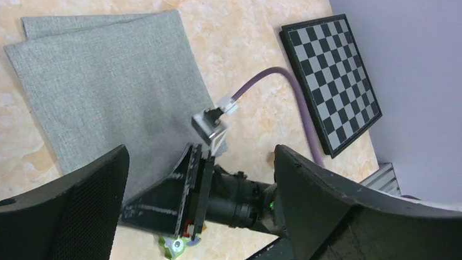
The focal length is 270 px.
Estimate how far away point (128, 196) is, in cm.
36.5
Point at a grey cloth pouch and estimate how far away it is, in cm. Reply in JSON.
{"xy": [106, 67], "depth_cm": 38.3}
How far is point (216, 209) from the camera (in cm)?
29.8
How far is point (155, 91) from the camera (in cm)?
41.8
